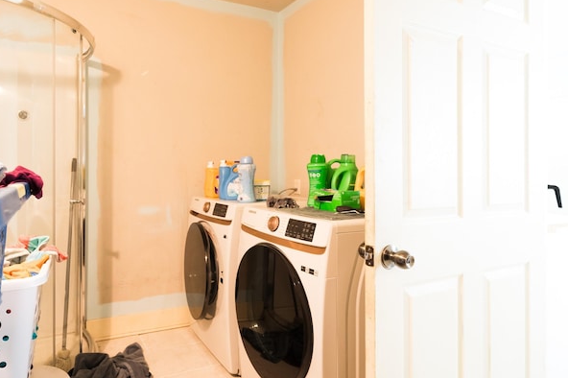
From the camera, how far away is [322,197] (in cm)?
186

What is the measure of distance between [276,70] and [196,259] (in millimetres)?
1645

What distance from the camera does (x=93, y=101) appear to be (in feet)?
8.23

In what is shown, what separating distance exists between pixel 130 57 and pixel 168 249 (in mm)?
1336

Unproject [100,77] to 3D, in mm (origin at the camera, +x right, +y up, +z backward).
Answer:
(-1192, 725, -2518)

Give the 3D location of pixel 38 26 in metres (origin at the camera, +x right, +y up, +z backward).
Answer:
(-1.17, 0.77, -1.84)

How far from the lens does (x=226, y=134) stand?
2.94m

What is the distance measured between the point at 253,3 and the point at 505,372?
108 inches

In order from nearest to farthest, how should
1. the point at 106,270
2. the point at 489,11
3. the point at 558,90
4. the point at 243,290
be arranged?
the point at 489,11, the point at 243,290, the point at 106,270, the point at 558,90

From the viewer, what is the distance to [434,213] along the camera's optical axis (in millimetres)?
1171

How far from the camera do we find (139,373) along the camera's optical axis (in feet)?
6.60

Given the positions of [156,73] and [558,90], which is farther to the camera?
[558,90]

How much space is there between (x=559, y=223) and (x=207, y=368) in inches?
72.9

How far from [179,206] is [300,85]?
1.25 metres

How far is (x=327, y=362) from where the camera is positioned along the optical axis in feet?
4.52

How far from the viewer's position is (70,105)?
2059mm

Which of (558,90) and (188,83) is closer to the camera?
(188,83)

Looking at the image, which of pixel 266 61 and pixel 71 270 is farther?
pixel 266 61

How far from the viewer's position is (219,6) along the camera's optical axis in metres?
2.87

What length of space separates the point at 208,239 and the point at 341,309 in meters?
1.03

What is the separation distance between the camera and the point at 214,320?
2.21 m

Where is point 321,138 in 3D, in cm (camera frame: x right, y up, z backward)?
(26, 35, -268)

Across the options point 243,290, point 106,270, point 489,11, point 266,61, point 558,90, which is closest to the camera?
point 489,11
